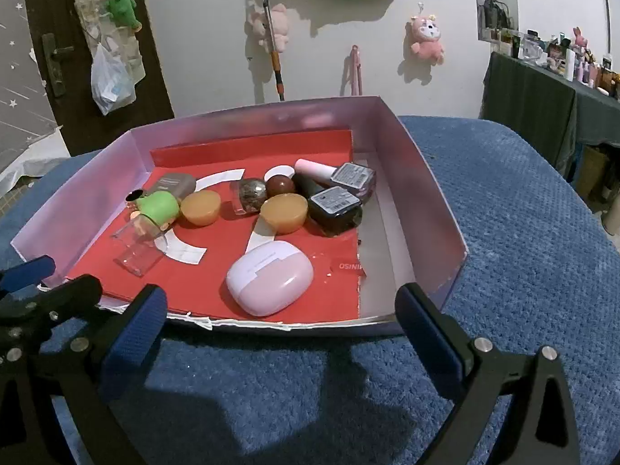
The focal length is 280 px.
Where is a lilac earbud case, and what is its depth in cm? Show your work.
Location: (270, 276)
Endpoints: (238, 303), (301, 251)
Span in pixels = √((301 − 238)² + (303 − 251)²) = 82 px
True span ≈ 5.0 cm
Distance from the camera = focal length × true span / span in pixels = 280 × 5.0 / 82 = 17.1 cm
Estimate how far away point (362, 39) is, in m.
1.132
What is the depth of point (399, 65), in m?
1.172
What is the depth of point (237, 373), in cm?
13.4
